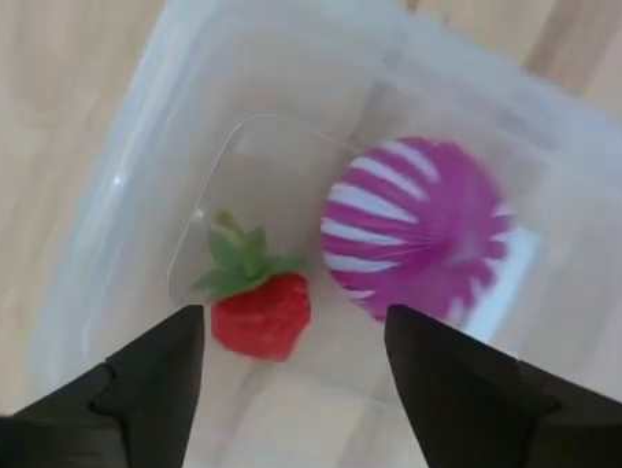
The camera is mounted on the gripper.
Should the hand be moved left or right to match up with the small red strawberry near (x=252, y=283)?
left
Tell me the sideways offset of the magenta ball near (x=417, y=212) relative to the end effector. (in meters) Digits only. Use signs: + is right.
0.036
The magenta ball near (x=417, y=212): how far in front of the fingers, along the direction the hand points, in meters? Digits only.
0.030
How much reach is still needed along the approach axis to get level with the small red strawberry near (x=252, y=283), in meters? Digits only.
0.037
